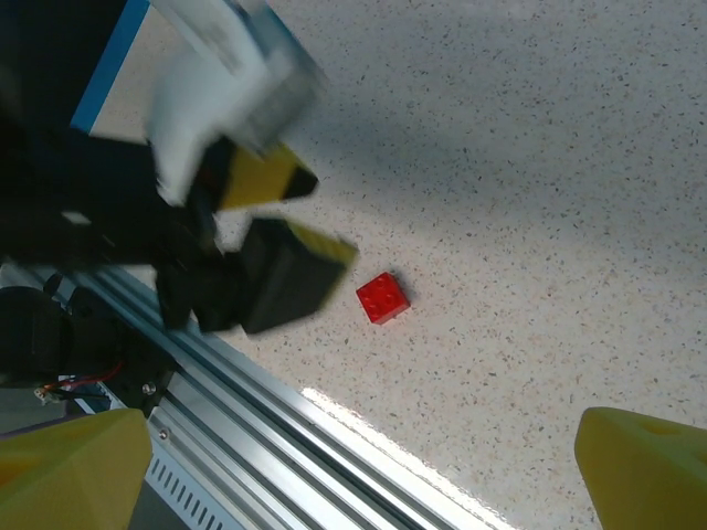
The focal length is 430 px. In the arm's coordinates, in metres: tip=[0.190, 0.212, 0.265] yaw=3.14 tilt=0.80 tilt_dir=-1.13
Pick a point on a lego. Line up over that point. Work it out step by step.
Lego: at (382, 297)
Spot straight below the gripper: (503, 392)
Error right in the picture ≈ -0.084 m
Error up in the picture ≈ 0.075 m
Picture right, in the arm's axes = (cos(yaw), sin(yaw)) = (cos(3.14), sin(3.14)) = (-1.000, 0.002)
Picture up, in the arm's axes = (-sin(yaw), cos(yaw)) = (-0.002, -1.000)
Move = error right × picture right + error up × picture up = -0.084 × (-1.000, 0.002) + 0.075 × (-0.002, -1.000) = (0.084, -0.075) m
New position = tip + move = (0.190, 0.212) + (0.084, -0.075) = (0.274, 0.137) m
Length of the move = √(0.084² + (-0.075)²) = 0.113 m
Lined up already (within 0.02 m)? 0.113 ≥ 0.02, so no
